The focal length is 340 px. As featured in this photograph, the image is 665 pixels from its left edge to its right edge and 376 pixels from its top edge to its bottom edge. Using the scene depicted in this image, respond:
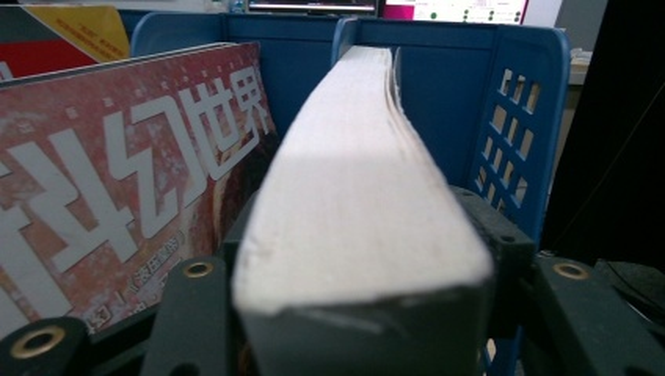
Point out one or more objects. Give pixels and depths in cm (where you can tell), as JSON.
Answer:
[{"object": "red magazine", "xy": [118, 180], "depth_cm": 10.3}, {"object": "thick white-edged book", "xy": [369, 157]}]

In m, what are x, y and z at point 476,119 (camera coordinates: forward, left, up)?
(0.212, -0.090, 0.043)

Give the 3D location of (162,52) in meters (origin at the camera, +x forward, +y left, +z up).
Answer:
(0.155, 0.077, 0.062)

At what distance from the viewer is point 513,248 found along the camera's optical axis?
0.250ft

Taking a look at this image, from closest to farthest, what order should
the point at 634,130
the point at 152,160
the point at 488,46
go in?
the point at 152,160 < the point at 488,46 < the point at 634,130

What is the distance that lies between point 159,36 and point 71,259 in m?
0.108

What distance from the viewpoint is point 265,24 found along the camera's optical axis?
0.204 meters

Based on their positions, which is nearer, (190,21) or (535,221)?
(535,221)

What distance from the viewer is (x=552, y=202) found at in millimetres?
1091

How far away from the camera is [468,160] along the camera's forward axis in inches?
8.77

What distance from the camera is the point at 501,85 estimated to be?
18.1cm

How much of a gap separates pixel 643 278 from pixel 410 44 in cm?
154.2

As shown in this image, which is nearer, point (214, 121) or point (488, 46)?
point (214, 121)

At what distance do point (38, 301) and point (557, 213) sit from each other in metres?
1.292

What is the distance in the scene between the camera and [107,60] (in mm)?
205

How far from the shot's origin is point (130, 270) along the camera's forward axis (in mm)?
103

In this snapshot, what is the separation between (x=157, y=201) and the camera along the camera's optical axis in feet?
0.383

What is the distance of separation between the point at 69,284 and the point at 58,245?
0.034 feet
